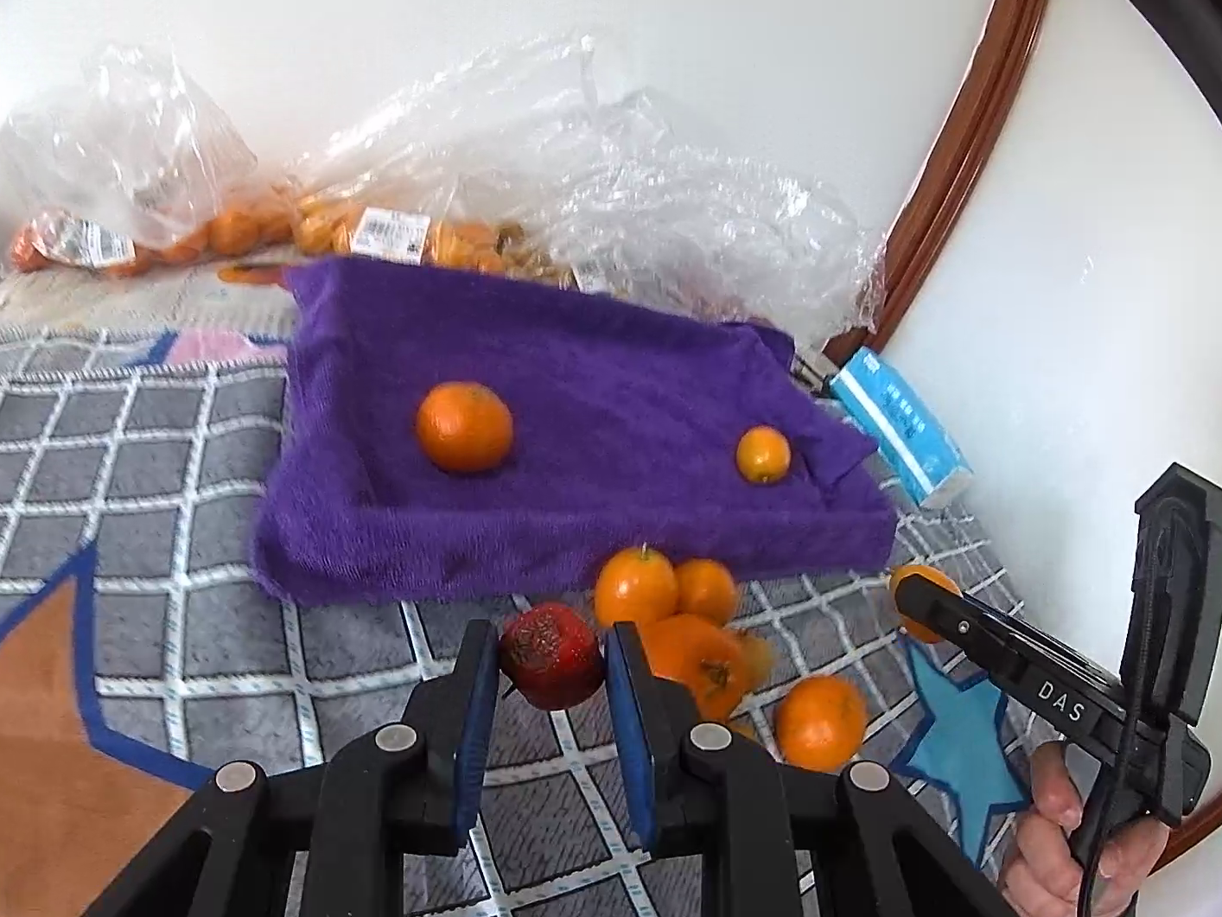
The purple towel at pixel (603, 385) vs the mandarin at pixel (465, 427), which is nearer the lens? the mandarin
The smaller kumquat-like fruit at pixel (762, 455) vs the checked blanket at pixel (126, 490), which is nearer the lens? the checked blanket
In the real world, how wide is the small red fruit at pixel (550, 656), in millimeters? 21 mm
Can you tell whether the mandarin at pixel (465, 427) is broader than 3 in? no
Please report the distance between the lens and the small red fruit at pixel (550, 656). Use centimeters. 10.7 cm
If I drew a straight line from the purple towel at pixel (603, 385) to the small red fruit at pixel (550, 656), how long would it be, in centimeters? 24.3 cm
